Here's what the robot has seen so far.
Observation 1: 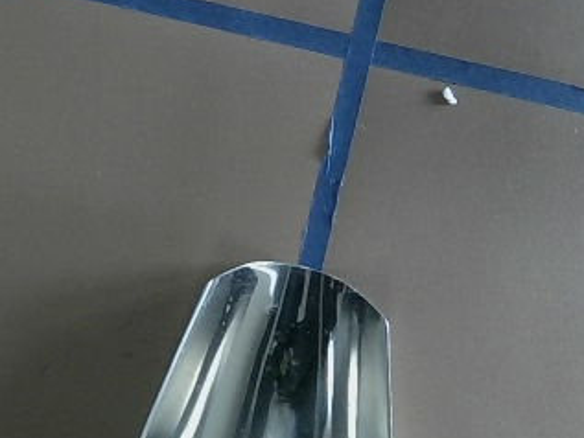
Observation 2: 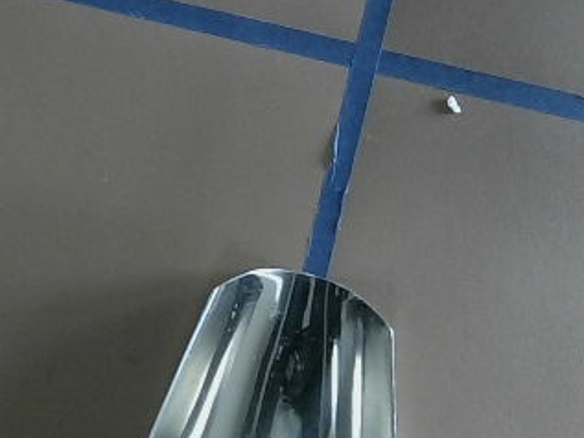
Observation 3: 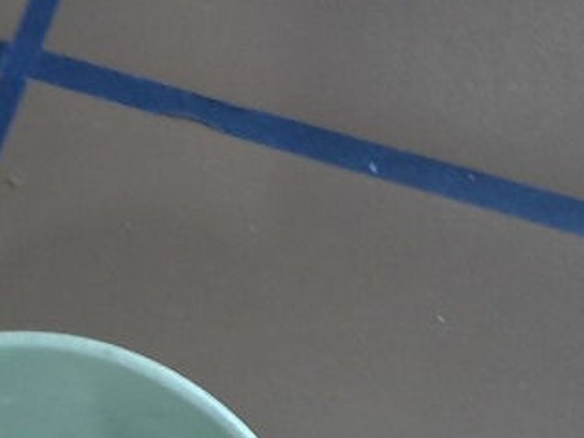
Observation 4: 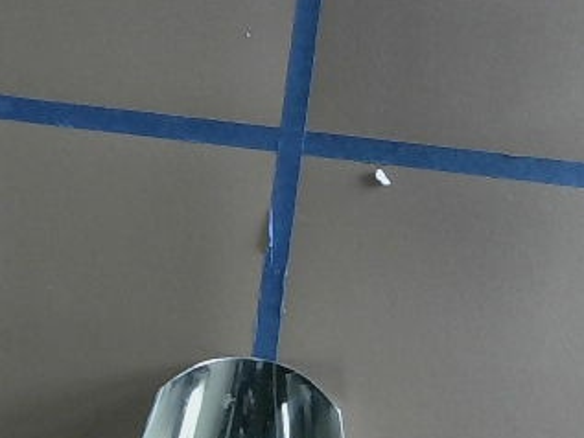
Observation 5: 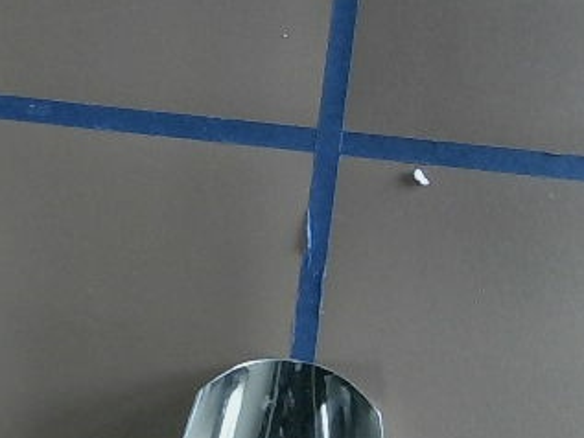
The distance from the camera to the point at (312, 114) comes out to 34.9 cm.
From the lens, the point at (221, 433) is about 32.5 cm away.
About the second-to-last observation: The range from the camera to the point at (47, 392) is 34.3 cm.
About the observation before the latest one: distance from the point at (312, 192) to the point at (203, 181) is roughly 4.5 cm
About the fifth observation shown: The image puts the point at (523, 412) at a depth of 33.7 cm.
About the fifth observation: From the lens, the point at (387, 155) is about 34.7 cm away.
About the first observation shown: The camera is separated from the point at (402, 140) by 34.2 cm.
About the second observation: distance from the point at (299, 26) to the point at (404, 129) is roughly 5.9 cm
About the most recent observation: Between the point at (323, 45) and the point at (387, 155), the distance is 5.3 cm.
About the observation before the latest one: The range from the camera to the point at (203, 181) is 34.8 cm.
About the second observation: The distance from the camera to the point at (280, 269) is 33.5 cm.
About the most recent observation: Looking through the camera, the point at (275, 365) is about 33.6 cm away.
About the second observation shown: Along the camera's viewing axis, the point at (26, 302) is 33.7 cm out.
